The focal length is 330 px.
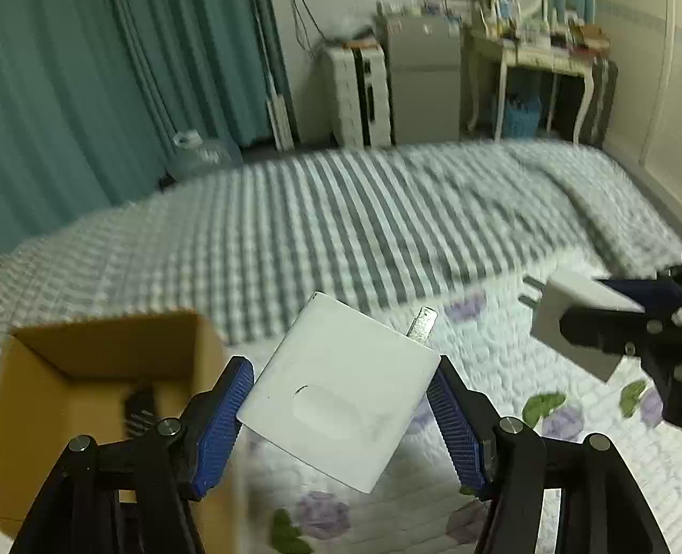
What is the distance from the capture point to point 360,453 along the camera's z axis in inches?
3.39

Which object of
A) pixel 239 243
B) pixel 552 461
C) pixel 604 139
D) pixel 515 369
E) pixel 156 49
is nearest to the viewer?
pixel 552 461

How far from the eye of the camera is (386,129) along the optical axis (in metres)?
1.623

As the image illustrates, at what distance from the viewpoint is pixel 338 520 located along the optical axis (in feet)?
0.669

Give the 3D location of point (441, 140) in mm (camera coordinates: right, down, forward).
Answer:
(580, -792, 1724)

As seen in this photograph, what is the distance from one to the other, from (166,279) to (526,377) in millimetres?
377

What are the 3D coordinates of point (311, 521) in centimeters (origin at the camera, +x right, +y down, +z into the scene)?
(-2.3, 19.2, 20.5)

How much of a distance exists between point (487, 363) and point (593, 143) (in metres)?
2.330

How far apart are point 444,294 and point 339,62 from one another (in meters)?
1.437

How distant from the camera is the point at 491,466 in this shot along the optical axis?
6.5cm

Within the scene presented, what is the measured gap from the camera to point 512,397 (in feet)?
0.813

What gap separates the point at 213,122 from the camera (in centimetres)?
183.9

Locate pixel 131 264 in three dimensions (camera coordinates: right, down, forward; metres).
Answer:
(-0.257, -0.015, 0.344)

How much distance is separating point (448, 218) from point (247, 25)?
191.4 centimetres

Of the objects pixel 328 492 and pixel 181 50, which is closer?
pixel 328 492

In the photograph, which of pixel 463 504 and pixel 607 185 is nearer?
pixel 463 504

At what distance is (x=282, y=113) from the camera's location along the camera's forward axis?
187.5cm

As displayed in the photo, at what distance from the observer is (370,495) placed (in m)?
0.214

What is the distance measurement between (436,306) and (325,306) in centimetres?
22.0

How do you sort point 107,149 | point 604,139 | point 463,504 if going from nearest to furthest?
point 463,504 → point 107,149 → point 604,139

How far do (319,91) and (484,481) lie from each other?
209.8 centimetres

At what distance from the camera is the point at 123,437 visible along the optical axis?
22.9 cm

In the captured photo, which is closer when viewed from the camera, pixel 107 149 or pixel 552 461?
pixel 552 461
